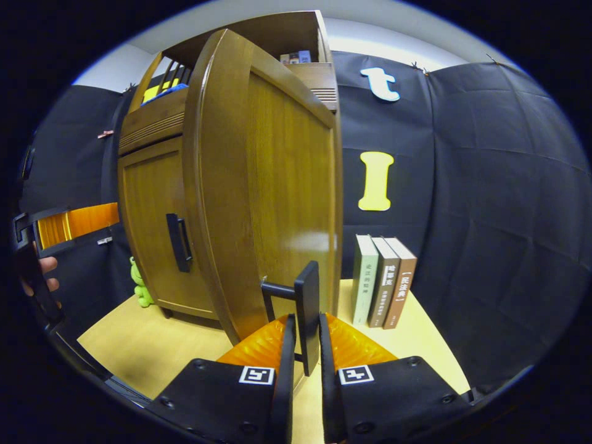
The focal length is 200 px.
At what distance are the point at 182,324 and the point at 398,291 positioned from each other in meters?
0.712

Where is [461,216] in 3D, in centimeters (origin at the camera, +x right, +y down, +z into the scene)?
(82.1, -3.7, 73.2)

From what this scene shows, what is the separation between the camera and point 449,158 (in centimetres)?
76.1

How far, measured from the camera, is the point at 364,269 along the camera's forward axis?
19.29 inches

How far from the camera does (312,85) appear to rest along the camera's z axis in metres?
0.291

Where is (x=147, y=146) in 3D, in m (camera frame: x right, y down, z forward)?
(-0.353, -0.204, 0.338)

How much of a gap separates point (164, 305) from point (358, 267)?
617mm

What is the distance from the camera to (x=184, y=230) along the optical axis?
0.371m

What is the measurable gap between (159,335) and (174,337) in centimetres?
6.9

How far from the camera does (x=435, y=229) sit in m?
0.912

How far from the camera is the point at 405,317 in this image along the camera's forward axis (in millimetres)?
530

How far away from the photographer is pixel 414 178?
913 mm

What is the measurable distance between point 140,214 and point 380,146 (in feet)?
3.443

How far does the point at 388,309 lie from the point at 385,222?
2.063 feet

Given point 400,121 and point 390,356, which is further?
point 400,121

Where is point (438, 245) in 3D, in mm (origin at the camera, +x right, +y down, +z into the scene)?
(791, 142, 892)

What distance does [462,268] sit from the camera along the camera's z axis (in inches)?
27.97

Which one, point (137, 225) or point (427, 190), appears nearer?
point (137, 225)

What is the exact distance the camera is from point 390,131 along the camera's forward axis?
2.802 feet

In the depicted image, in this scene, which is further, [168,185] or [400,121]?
[400,121]

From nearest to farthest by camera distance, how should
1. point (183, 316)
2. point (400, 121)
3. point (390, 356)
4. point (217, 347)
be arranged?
1. point (390, 356)
2. point (217, 347)
3. point (183, 316)
4. point (400, 121)

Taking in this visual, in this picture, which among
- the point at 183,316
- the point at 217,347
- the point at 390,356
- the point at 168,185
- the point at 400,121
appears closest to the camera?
the point at 390,356

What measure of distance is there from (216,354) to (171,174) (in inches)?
21.20
